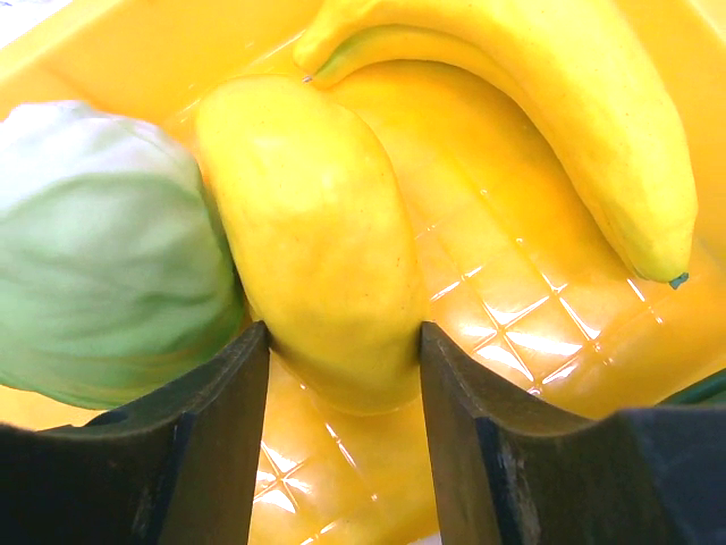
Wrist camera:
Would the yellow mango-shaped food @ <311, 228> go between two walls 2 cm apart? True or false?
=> False
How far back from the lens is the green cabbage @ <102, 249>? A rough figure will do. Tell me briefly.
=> Maybe 11 cm.
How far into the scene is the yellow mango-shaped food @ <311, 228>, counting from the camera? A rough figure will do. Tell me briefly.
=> 12 cm from the camera.
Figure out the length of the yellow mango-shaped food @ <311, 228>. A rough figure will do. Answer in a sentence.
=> I'd put the yellow mango-shaped food @ <311, 228> at 11 cm.
